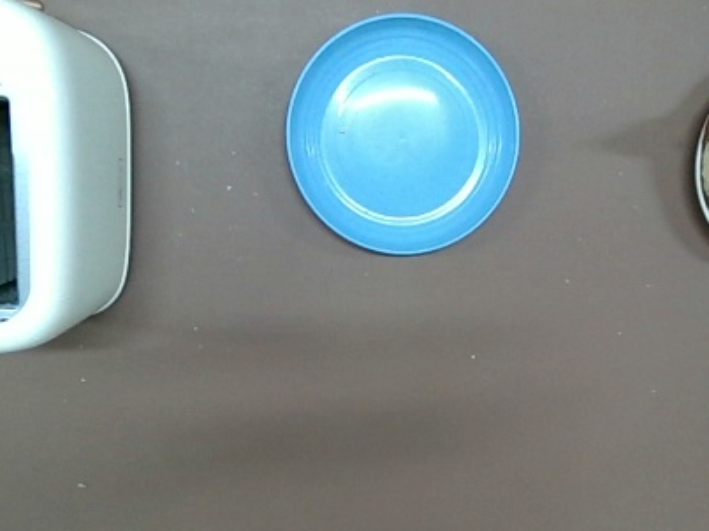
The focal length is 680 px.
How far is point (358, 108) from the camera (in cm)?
58.1
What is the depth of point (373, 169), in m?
0.59
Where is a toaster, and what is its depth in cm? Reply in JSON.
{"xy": [27, 94], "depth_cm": 40.6}
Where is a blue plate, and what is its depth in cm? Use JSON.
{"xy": [402, 118], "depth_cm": 58.9}
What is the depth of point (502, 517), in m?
0.69
